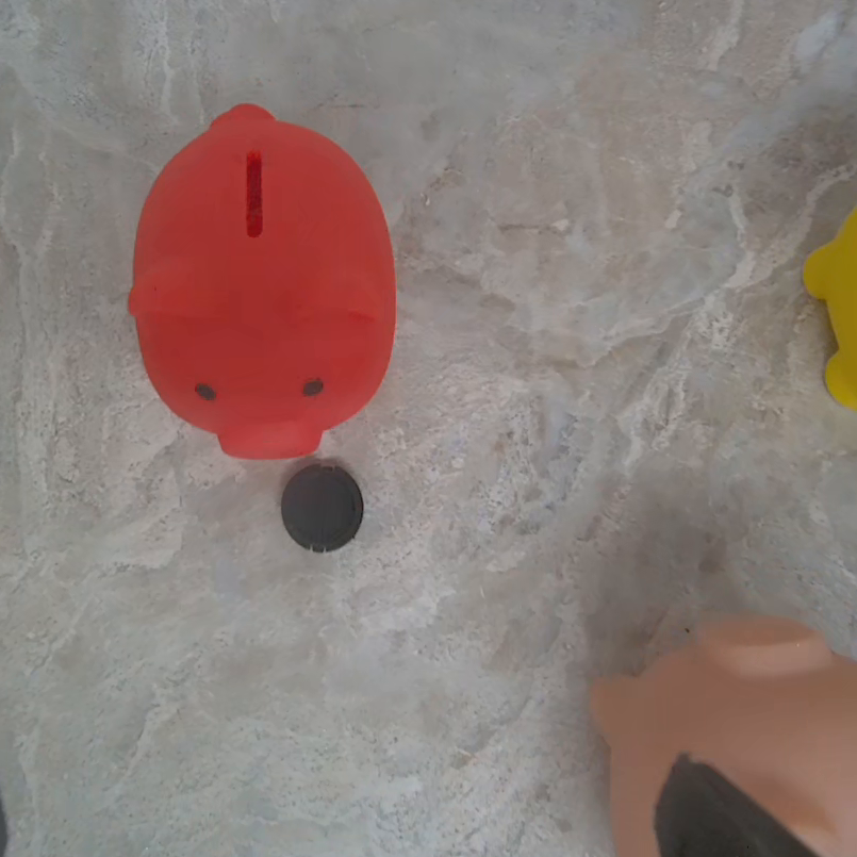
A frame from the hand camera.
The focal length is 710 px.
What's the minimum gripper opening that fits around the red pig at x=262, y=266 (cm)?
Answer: about 8.8 cm
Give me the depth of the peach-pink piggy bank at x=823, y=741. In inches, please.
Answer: about 7.9 in
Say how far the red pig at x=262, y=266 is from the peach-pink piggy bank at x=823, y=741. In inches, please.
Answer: about 8.3 in
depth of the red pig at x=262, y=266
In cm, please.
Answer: about 23.6 cm
